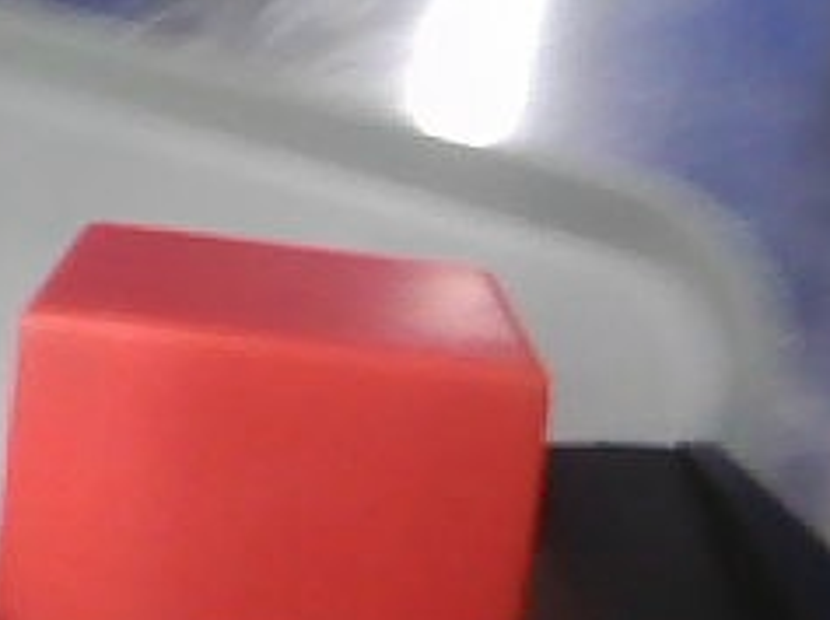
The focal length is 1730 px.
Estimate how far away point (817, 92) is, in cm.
32.4
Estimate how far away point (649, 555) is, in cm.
10.1
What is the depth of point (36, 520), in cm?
10.4
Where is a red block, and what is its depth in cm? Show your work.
Location: (271, 478)
Endpoints: (3, 518), (524, 582)
Size in the image = sqrt((524 - 3)^2 + (582 - 518)^2) = 525 px
True size ≈ 3.1 cm
Distance from the camera = focal length * true size / size in the image = 1730 * 3.1 / 525 = 10.2 cm
